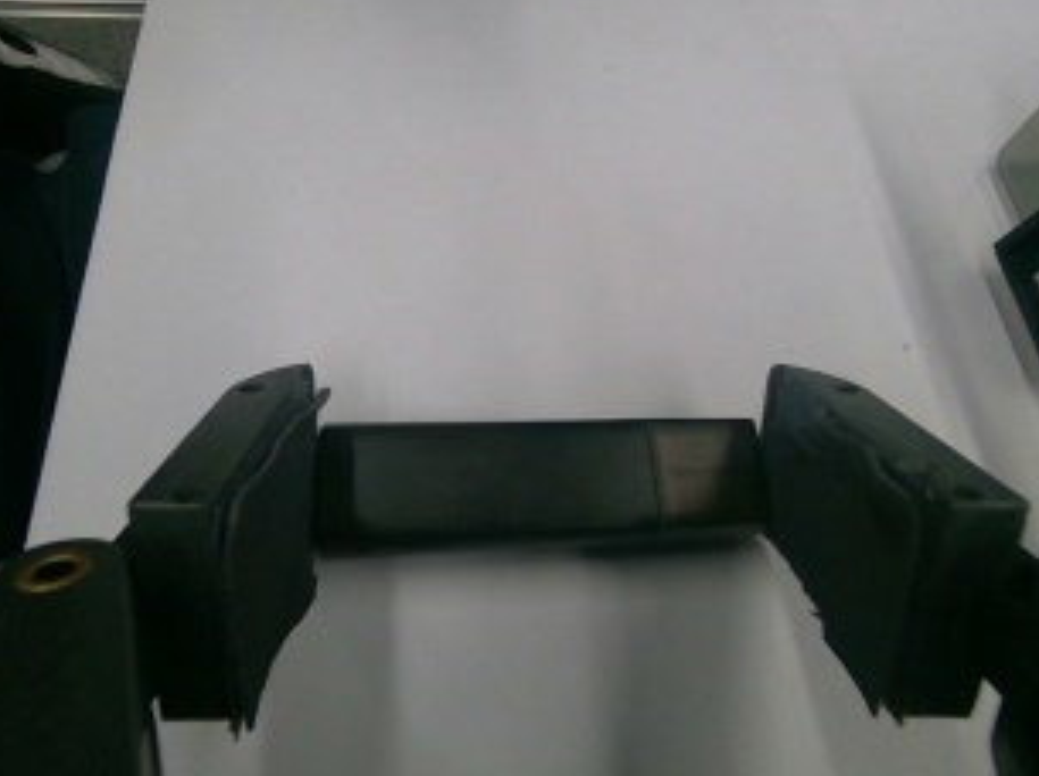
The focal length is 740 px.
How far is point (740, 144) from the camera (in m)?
0.14
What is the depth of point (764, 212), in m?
0.14
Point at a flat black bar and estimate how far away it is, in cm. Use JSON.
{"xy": [533, 478], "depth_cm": 8.9}
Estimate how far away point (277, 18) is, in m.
0.15
